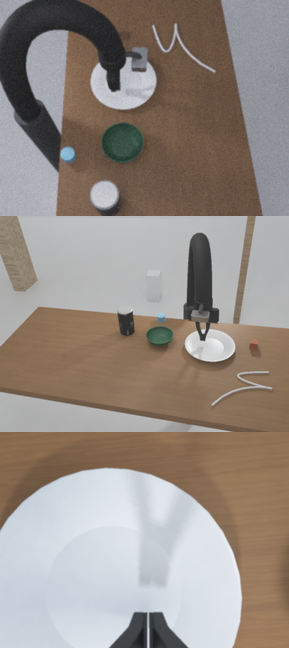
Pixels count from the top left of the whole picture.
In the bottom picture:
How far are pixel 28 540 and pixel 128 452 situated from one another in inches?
4.23

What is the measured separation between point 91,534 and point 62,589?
5.2 centimetres

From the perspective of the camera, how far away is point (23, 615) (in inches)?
6.53

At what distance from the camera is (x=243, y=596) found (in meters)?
0.17

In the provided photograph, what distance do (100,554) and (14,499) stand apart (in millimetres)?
88

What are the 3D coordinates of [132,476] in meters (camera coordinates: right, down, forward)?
(-0.009, -0.047, 0.151)

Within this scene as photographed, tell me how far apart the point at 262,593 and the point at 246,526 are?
57mm

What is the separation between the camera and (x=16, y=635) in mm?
164

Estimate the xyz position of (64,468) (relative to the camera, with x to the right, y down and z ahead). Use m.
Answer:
(-0.067, -0.060, 0.172)

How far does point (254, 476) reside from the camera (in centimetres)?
16.2

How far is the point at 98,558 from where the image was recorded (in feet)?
0.55

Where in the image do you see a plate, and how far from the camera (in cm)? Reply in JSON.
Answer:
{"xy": [110, 568], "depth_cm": 16.7}

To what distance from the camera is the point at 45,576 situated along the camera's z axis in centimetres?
17.0

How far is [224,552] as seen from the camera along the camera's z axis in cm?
14.8

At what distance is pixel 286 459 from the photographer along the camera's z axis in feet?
0.53
